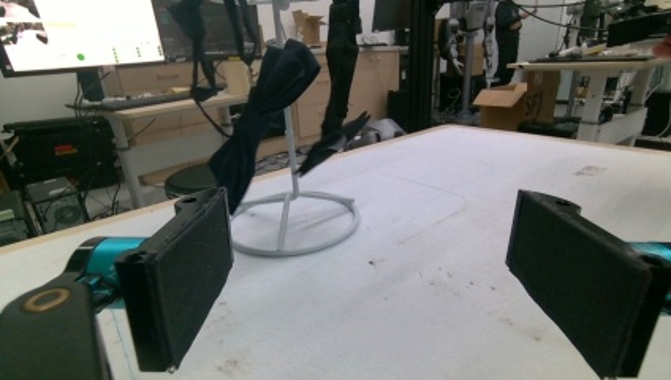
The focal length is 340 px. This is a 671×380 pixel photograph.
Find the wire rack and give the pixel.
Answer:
[288, 208]

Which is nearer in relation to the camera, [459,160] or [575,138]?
[459,160]

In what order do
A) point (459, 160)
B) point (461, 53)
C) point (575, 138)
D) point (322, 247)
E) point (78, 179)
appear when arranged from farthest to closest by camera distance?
point (461, 53) > point (78, 179) > point (575, 138) > point (459, 160) > point (322, 247)

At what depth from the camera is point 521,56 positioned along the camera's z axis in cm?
348.5

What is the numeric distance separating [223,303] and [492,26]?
3808mm

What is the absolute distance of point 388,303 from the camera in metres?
0.23

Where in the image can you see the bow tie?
(261,111)

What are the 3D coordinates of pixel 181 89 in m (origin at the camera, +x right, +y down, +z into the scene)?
(-0.724, -0.471, 1.601)

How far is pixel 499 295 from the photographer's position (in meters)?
0.23

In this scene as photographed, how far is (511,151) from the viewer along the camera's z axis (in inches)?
21.20

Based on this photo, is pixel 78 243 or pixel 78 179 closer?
pixel 78 243

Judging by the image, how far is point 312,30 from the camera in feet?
9.66

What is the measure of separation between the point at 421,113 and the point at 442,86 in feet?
7.22

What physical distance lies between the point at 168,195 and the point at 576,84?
3874 millimetres

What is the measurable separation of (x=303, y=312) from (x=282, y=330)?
0.74 inches

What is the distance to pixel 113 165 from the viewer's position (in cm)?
236.4

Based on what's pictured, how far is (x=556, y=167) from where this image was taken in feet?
1.51

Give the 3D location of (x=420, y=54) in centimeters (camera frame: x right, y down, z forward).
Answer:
(36.6, -58.9, 149.0)

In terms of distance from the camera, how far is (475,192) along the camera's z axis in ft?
1.30
